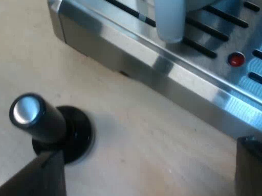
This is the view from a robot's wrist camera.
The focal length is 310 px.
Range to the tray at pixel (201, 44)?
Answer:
0.214 m
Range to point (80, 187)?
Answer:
0.248 m
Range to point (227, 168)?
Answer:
0.234 m
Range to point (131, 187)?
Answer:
0.241 m
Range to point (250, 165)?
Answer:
0.098 m
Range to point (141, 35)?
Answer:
0.225 m
